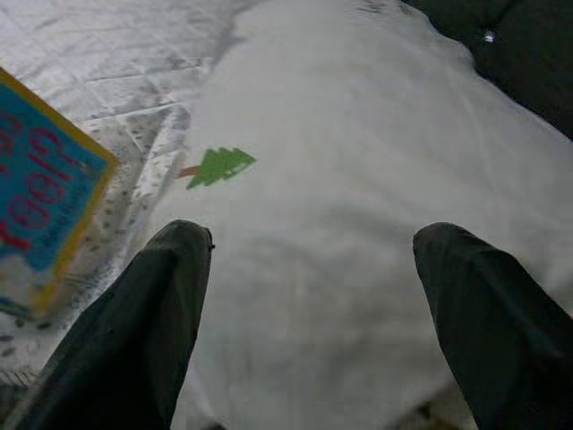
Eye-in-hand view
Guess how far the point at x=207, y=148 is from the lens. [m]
Around 0.270 m.
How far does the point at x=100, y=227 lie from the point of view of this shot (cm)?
That's 36.2 cm.
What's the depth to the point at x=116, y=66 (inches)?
Approximately 23.4 in.
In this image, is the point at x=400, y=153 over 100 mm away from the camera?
Yes.
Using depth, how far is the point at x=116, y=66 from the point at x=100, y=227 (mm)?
About 354 mm apart.
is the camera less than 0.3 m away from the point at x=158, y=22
No.
